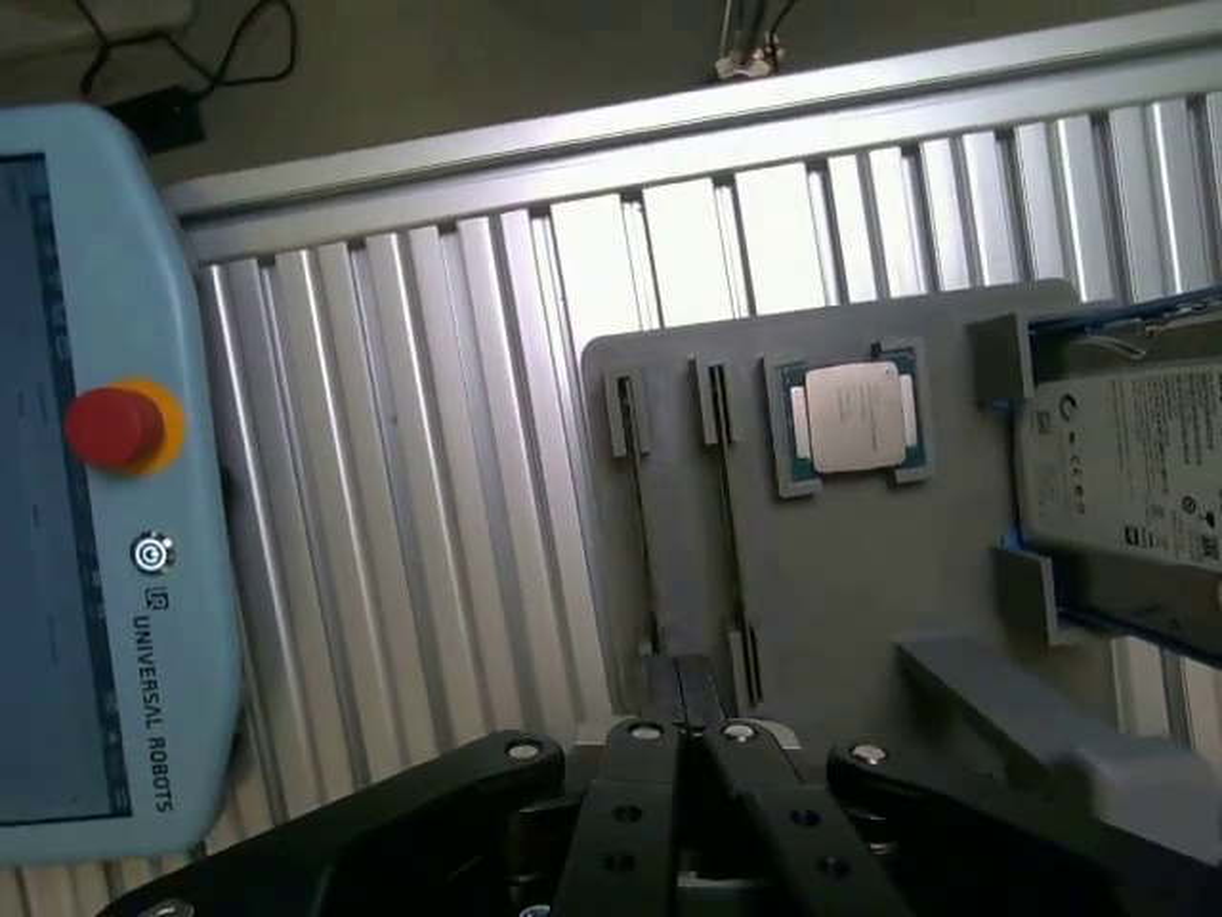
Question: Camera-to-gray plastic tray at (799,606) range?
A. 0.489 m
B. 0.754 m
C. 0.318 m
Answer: C. 0.318 m

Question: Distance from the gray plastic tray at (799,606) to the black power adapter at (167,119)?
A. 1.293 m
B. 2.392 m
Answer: A. 1.293 m

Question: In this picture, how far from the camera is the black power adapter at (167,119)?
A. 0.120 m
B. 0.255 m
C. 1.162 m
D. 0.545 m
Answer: C. 1.162 m

